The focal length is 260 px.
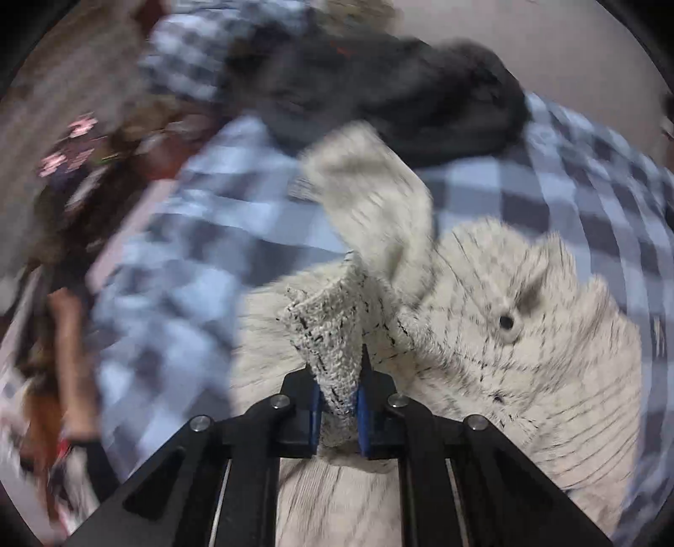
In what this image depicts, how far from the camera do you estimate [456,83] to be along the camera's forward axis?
0.28 meters

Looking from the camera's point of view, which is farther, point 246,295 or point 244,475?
point 246,295

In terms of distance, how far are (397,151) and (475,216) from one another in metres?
0.15

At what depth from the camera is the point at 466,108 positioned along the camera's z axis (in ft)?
0.97

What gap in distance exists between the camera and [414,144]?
335 mm

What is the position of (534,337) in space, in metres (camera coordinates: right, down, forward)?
(0.191, 0.050, 0.190)

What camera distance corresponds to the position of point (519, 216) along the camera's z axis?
27.6 cm

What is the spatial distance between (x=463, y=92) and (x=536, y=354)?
383mm

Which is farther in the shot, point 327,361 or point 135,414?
point 135,414

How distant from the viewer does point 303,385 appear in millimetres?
95

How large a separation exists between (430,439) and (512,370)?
183 millimetres

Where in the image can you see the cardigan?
(332, 344)

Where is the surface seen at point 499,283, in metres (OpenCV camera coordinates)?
(0.150, -0.001, 0.203)

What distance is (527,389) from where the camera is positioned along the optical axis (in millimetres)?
175

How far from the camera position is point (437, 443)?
0.06m

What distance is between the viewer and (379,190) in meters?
0.29

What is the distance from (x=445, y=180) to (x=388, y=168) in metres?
0.10

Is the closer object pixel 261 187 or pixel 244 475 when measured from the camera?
pixel 244 475
